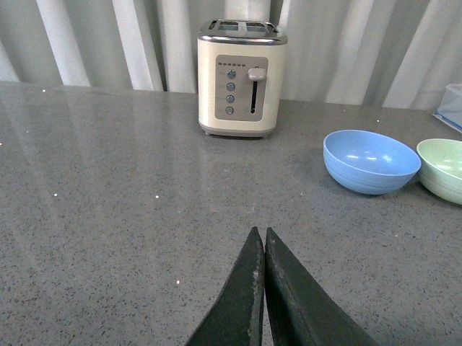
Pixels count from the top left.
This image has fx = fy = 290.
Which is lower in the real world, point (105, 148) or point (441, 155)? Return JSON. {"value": "point (105, 148)"}
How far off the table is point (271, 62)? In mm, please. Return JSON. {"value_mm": 146}
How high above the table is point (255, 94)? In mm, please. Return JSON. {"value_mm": 93}
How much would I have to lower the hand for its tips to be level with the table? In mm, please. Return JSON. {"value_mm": 173}
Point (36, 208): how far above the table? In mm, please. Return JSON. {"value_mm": 0}
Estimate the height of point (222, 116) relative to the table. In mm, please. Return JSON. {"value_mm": 52}
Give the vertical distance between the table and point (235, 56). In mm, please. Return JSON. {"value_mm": 152}
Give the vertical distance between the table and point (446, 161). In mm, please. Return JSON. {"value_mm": 23}
